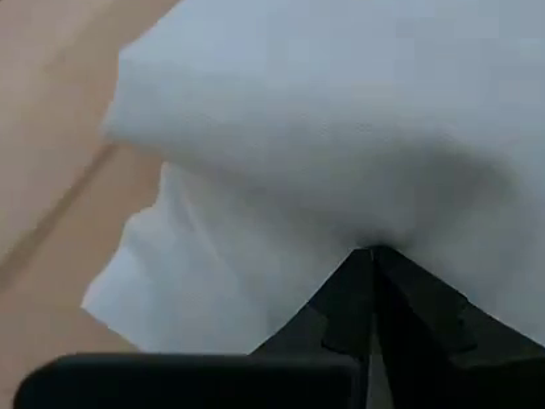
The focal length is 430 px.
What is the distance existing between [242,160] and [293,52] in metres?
0.042

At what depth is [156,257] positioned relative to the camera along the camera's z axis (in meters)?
0.123

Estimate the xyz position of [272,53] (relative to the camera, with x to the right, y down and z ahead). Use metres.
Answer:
(0.000, -0.050, 0.141)

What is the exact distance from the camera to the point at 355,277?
8.4 cm

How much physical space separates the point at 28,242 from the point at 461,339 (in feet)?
0.392

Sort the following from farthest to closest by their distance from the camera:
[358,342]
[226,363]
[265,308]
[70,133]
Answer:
1. [70,133]
2. [265,308]
3. [358,342]
4. [226,363]

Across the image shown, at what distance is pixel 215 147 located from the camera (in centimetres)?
13.1

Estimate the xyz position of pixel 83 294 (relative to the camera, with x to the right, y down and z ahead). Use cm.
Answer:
(-5.0, 2.4, 12.3)

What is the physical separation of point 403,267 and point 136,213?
0.255ft

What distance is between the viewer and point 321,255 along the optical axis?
0.121 metres

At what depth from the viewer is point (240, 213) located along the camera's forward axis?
12.5 centimetres

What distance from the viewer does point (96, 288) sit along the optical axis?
0.123 m

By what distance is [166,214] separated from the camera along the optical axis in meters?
0.127

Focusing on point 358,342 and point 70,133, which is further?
point 70,133

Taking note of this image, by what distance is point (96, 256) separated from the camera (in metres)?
0.126

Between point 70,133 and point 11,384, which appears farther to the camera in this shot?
point 70,133

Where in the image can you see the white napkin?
(437, 111)

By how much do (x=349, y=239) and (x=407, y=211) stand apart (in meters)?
0.019
